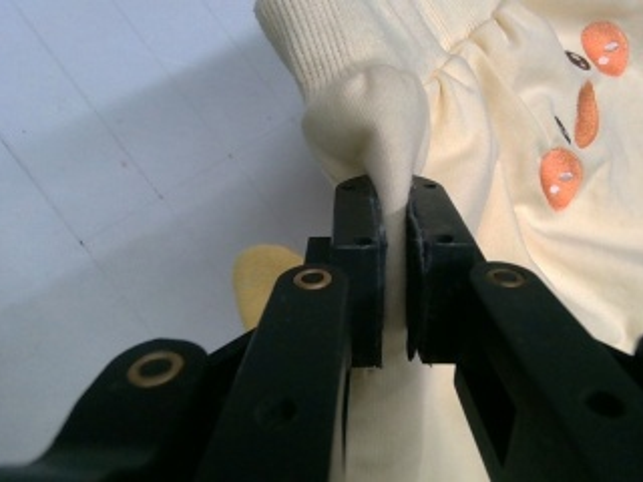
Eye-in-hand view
Q: How far back from the lens is the spot at (579,173)? Reply in plain English.
A: Approximately 18.5 cm.
Q: Distance of the spot at (437,71) from the lens? Reply in plain English.
A: Depth: 16.4 cm.
Q: what's the real distance the spot at (264,235) to the spot at (9,85)
Reply in plain English.
A: It's about 10.3 cm.
Q: Report the depth value at the spot at (71,344). Reply in plain English.
A: Close to 15.0 cm.
Q: So how far is the spot at (579,173) from the spot at (587,278)? Reply in plain English.
A: Best guess: 4.7 cm.
